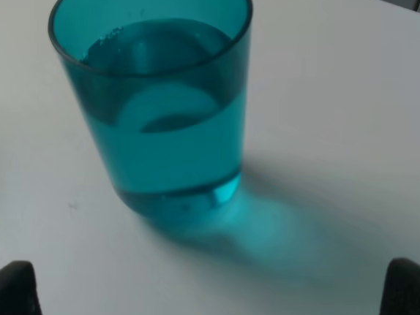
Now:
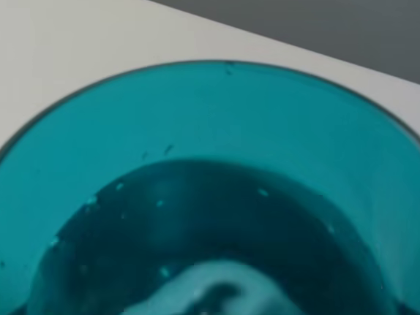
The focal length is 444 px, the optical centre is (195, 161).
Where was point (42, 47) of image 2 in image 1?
out of view
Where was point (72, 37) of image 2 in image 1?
out of view
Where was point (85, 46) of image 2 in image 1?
out of view
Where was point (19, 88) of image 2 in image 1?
out of view
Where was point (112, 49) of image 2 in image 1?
out of view
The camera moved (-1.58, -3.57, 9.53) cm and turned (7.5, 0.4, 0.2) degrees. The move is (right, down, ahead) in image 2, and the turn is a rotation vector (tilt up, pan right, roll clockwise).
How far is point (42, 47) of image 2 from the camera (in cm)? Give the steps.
Same point in image 1: out of view, so can't triangulate
Depth by eye ~ 28.1 cm
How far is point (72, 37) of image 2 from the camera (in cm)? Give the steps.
Same point in image 1: out of view, so can't triangulate
Depth by eye ~ 28.6 cm
